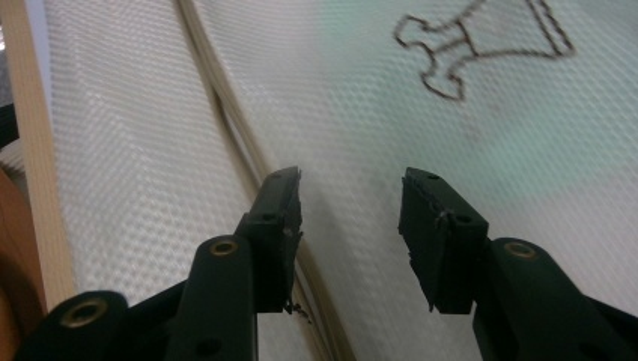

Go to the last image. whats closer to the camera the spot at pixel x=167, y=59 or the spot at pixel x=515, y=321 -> the spot at pixel x=515, y=321
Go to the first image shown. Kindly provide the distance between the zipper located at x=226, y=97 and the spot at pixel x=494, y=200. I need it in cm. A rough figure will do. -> 13 centimetres
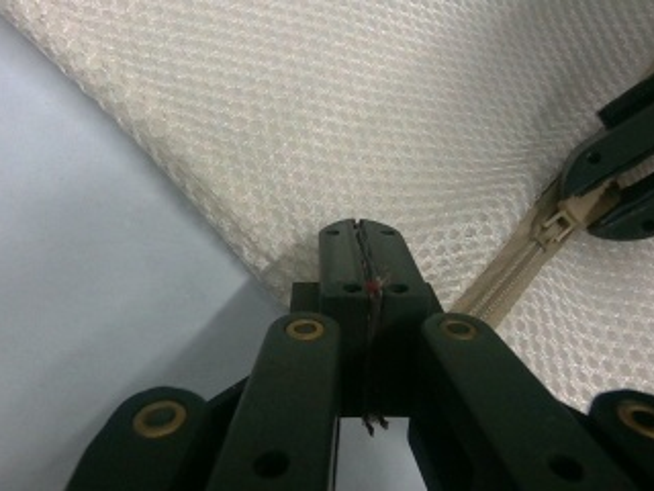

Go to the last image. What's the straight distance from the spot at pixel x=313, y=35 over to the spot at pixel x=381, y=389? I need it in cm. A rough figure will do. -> 10 centimetres
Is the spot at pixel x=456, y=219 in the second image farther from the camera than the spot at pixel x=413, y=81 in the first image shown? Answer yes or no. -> no
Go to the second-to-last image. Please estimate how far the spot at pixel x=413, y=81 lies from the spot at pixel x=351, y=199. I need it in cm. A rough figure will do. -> 6 centimetres
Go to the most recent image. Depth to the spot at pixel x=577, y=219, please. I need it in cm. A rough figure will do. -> 12 centimetres
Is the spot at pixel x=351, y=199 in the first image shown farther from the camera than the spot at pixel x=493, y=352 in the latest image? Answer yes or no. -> yes
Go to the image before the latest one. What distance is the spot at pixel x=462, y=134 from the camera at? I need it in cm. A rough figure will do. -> 15 centimetres
